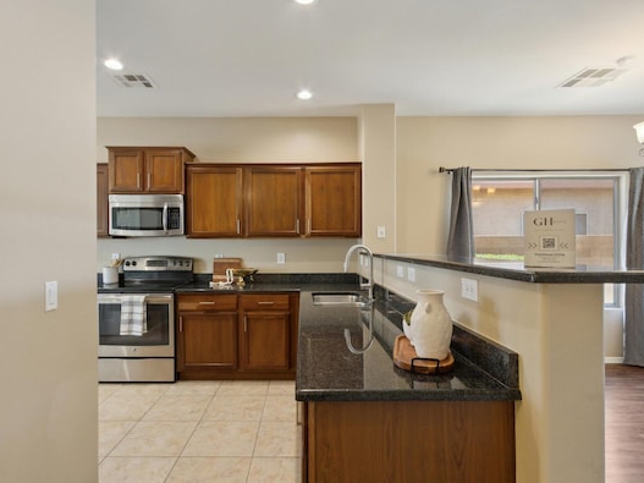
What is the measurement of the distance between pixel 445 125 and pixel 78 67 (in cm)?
369

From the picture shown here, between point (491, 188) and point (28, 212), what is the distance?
4301 mm

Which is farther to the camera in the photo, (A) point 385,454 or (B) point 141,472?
(B) point 141,472

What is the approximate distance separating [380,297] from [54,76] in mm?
2468

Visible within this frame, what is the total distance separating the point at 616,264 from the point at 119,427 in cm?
531

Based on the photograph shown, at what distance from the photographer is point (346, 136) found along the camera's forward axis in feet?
13.2

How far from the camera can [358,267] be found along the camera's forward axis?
3948 millimetres

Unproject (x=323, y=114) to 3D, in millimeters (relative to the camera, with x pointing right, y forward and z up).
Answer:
(1, 3882, 1466)

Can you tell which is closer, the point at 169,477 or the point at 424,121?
the point at 169,477

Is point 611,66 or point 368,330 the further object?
point 611,66

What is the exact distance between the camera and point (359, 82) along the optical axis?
3094 millimetres

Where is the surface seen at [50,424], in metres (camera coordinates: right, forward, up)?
(-1.08, 1.28, -0.73)

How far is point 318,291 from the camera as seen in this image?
10.6 feet

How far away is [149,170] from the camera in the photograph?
11.3 ft

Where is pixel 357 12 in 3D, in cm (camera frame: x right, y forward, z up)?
(22, 214, 144)

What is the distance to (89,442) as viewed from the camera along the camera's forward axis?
5.03ft

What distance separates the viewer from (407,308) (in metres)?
2.13

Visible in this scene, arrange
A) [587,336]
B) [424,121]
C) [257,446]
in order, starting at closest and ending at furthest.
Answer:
[587,336] < [257,446] < [424,121]

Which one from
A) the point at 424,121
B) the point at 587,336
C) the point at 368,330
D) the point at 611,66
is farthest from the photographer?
the point at 424,121

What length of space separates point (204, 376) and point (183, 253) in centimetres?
141

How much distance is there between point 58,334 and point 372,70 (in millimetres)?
2840

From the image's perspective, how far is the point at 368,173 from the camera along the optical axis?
11.8 feet

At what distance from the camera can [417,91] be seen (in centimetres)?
333
